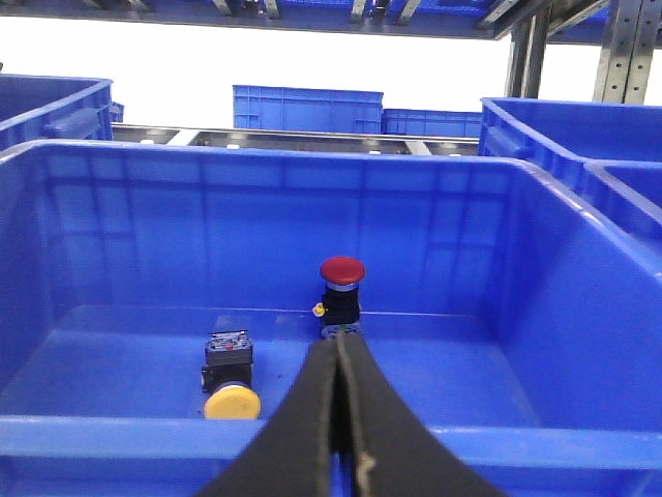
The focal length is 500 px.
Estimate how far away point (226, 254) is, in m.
0.432
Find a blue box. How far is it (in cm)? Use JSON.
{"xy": [222, 438], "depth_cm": 14.9}
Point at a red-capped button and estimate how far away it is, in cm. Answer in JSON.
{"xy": [341, 286], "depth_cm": 39.4}
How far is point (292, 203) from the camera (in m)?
0.413
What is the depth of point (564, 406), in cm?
32.1
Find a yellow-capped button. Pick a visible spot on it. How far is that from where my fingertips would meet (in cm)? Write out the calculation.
Where the fingertips would meet: at (337, 375), depth: about 11.7 cm
Yellow-capped button: at (231, 387), depth: about 32.3 cm
Forward = object depth - fingertip depth = 32.3 - 11.7 = 20.6 cm
Right of the fingertips: about -6.7 cm
Down from the fingertips: about 6.3 cm
Distance = sqrt(forward^2 + right^2 + down^2) = sqrt(20.6^2 + (-6.7)^2 + 6.3^2) = 22.6 cm
